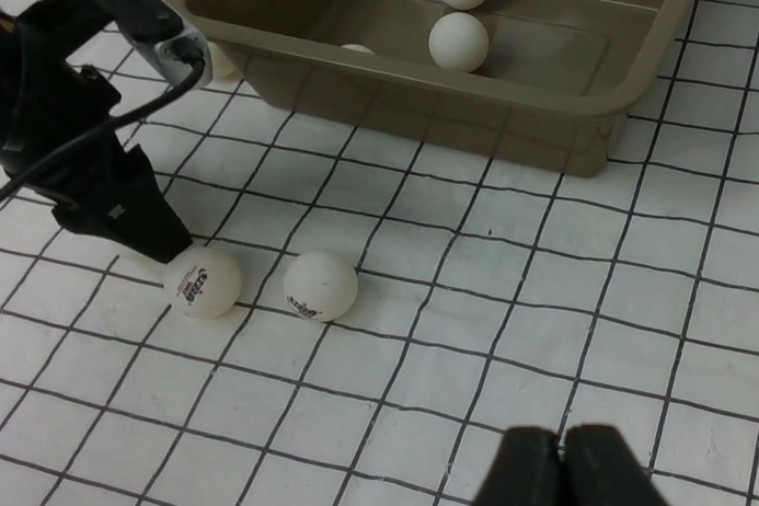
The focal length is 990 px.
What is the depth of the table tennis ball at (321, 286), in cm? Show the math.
True span ≈ 3.9 cm
Edge pixels: (285, 274), (355, 297)
Apparent span = √((355 − 285)² + (297 − 274)²) = 74 px
Distance = focal length × true span / apparent span = 990 × 3.9 / 74 = 52.2 cm
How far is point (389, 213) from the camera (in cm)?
59.9
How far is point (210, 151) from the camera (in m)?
0.65
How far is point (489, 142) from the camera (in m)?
0.60
